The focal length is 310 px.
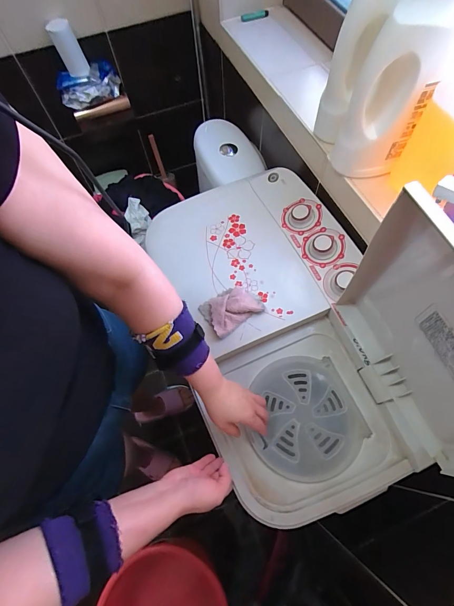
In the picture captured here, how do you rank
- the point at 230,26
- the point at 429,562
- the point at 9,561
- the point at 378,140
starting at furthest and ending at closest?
the point at 230,26, the point at 429,562, the point at 378,140, the point at 9,561

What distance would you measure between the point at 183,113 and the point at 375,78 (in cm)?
111.2

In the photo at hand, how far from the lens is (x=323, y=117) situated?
2.018 feet

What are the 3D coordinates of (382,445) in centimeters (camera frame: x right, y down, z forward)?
(27.8, 25.6, 55.5)

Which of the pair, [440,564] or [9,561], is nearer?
[9,561]

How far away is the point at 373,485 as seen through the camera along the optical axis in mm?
537

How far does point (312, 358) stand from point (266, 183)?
447 millimetres

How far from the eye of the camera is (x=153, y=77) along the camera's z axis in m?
1.326

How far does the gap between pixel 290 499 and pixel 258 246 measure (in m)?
0.503

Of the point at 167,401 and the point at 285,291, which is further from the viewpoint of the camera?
the point at 167,401

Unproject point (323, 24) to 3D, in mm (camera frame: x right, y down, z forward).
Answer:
(269, -775, 862)

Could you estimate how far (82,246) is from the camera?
30.5 centimetres

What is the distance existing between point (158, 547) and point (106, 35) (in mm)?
1707

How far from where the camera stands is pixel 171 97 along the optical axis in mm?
1364

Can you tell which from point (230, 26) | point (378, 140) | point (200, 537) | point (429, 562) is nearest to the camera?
point (378, 140)

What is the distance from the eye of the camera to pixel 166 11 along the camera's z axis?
1.120 metres

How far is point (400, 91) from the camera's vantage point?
1.555ft

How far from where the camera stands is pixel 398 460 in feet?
1.780

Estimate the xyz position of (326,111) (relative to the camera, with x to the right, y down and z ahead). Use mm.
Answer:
(193, -370, 600)

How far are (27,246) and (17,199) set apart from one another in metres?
0.044

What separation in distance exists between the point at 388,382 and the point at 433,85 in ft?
1.531

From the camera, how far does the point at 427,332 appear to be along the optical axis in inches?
16.65

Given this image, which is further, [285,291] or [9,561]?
[285,291]
